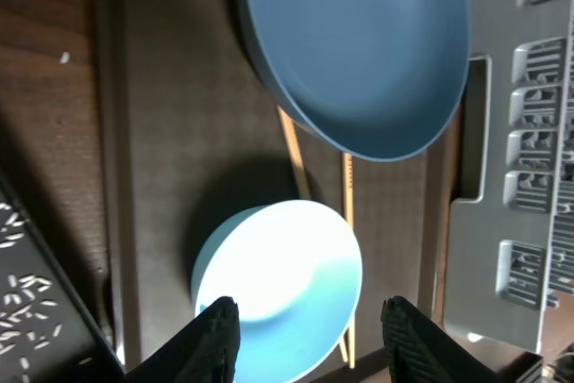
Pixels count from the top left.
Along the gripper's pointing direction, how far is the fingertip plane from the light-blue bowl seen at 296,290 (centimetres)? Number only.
13.8

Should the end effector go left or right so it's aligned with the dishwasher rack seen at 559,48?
right

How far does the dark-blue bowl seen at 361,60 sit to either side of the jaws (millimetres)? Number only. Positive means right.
44

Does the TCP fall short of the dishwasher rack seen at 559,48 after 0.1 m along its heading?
Yes.

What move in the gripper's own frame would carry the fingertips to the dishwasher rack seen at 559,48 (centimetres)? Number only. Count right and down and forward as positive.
(21.9, -5.3, 25.2)

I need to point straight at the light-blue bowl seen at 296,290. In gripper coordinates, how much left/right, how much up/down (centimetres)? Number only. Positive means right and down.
(-0.9, 11.6)

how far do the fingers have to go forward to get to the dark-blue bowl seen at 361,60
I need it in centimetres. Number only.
23.3

